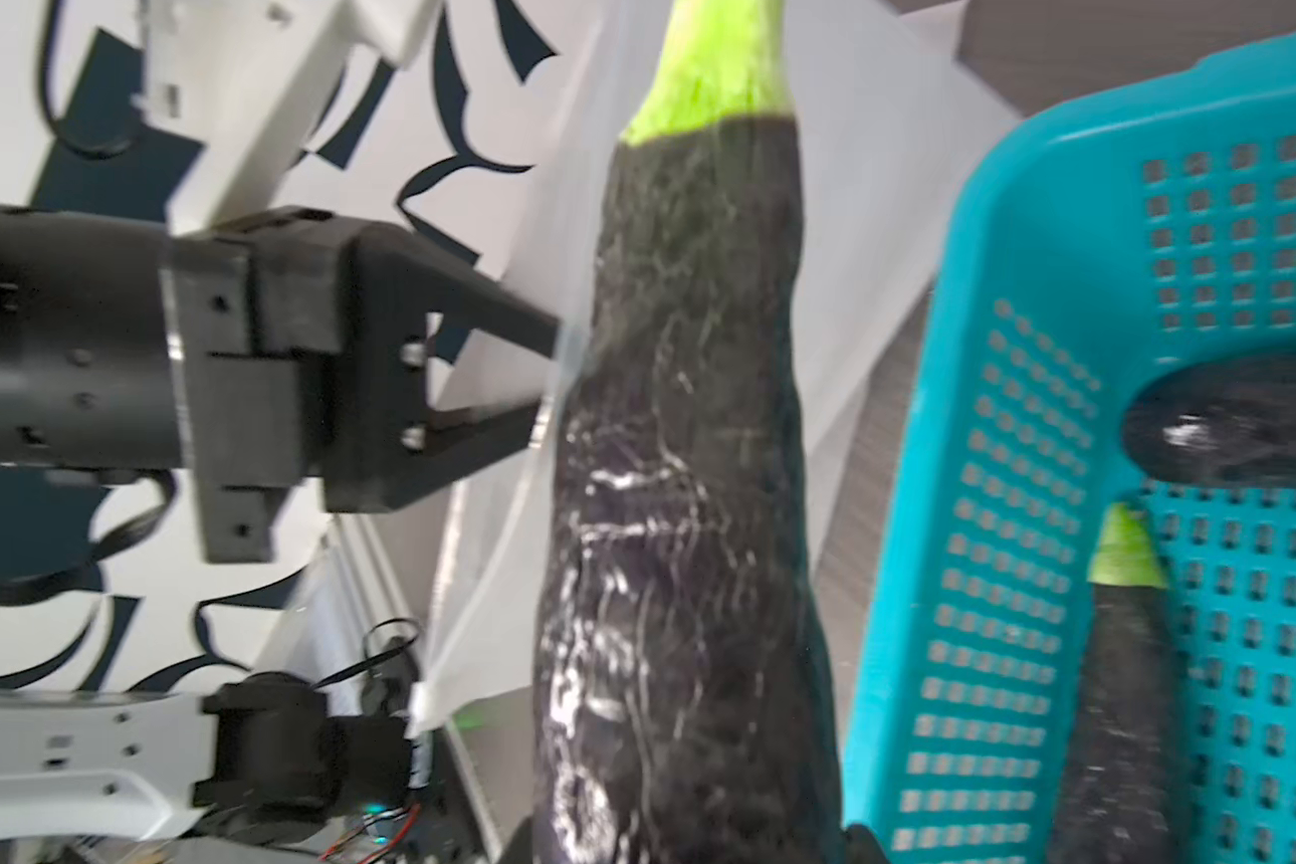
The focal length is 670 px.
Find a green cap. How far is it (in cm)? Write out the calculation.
Pixel: (1122, 559)
Edge pixels: (1127, 586), (1132, 511)
Apparent size = √((1132 − 1127)² + (586 − 511)²) = 75 px
Real size ≈ 2.8 cm
Depth = focal length × real size ÷ apparent size = 670 × 2.8 ÷ 75 = 25.0 cm
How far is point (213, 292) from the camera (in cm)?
12.9
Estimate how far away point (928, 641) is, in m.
0.20
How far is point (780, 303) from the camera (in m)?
0.08
